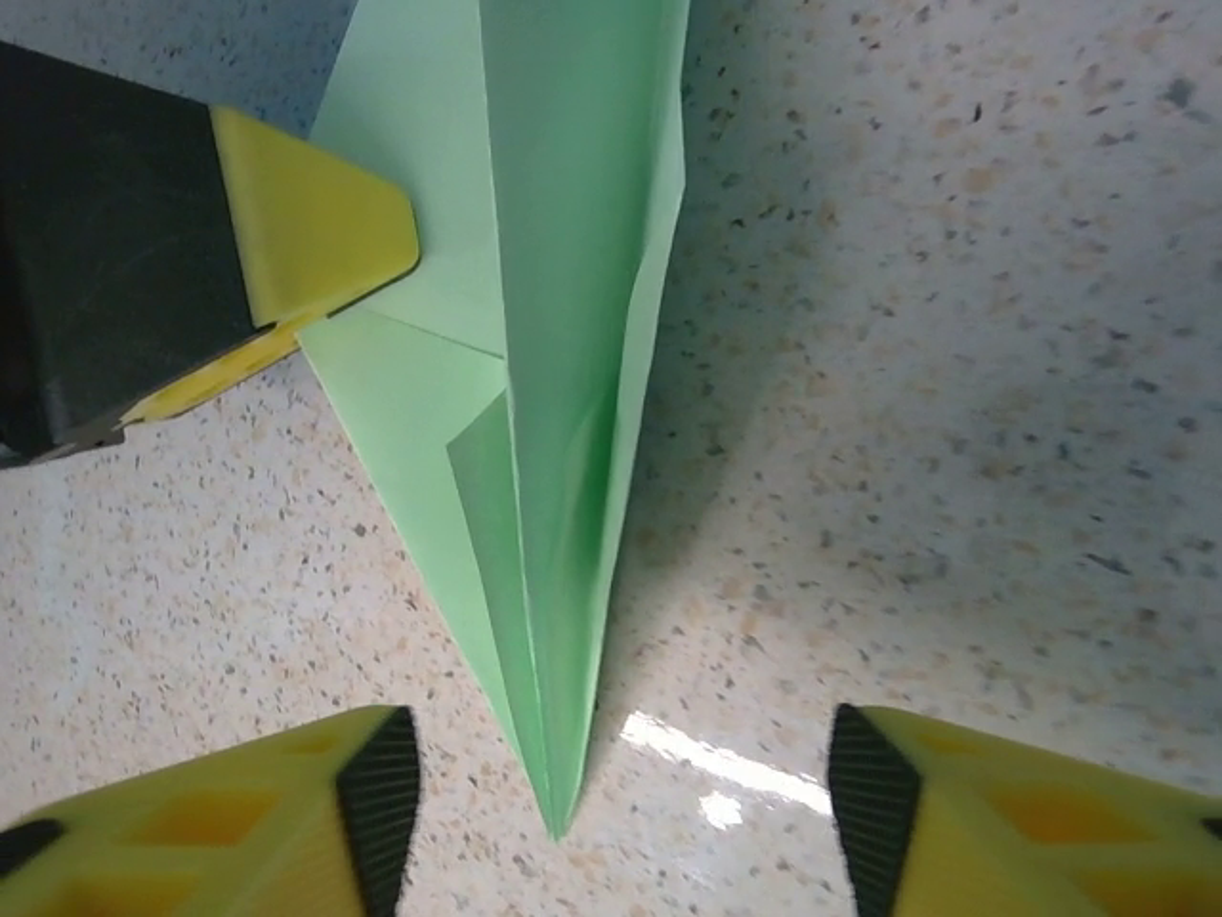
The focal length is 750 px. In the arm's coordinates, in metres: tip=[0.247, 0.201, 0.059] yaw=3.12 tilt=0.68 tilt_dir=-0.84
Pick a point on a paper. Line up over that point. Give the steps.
Paper: at (485, 381)
Going straight down, the gripper lands at: (761, 655)
Gap right in the picture ≈ -0.050 m
Gap up in the picture ≈ 0.053 m
Picture right, in the arm's axes = (cos(yaw), sin(yaw)) = (cos(3.12), sin(3.12)) = (-1.000, 0.022)
Picture up, in the arm's axes = (-sin(yaw), cos(yaw)) = (-0.022, -1.000)
Move = gap right × picture right + gap up × picture up = -0.050 × (-1.000, 0.022) + 0.053 × (-0.022, -1.000) = (0.049, -0.054) m
New position = tip + move = (0.247, 0.201) + (0.049, -0.054) = (0.296, 0.147) m
Length of the move = √(0.049² + (-0.054)²) = 0.073 m
Already lined up (within 0.02 m)? 0.073 ≥ 0.02, so no
